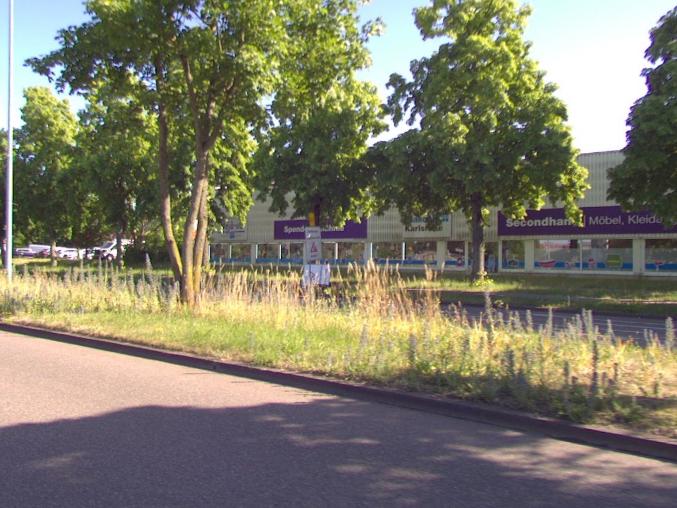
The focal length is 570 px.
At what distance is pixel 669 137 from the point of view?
1968 cm

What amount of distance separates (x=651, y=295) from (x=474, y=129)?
10.2m

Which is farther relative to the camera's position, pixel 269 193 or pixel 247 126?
pixel 269 193

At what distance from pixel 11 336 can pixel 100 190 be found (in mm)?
34903

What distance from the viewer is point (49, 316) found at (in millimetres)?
10923

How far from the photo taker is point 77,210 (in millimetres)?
43138

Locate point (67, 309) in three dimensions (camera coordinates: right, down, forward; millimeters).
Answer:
(-5649, 1117, 11692)

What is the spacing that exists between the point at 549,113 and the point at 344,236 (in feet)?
66.4

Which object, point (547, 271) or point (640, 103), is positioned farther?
point (547, 271)

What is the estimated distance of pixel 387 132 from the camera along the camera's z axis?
3113 centimetres

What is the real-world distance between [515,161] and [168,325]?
738 inches

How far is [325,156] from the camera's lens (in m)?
28.8

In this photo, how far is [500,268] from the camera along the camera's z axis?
3573 cm

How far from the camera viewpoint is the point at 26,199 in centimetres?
4783

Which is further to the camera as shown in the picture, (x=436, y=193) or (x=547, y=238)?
(x=547, y=238)

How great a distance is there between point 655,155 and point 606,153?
12780 mm

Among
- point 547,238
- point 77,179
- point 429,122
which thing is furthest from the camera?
point 77,179

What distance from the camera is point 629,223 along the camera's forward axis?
31.6 meters

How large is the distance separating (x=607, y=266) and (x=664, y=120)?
14088mm

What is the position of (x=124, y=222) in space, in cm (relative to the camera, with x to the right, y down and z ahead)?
(-1683, -241, 4414)

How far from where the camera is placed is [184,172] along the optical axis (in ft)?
117

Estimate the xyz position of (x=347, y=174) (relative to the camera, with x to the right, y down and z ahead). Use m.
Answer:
(0.45, -4.37, 32.10)

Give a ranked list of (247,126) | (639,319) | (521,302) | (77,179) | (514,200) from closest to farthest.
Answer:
1. (247,126)
2. (639,319)
3. (521,302)
4. (514,200)
5. (77,179)
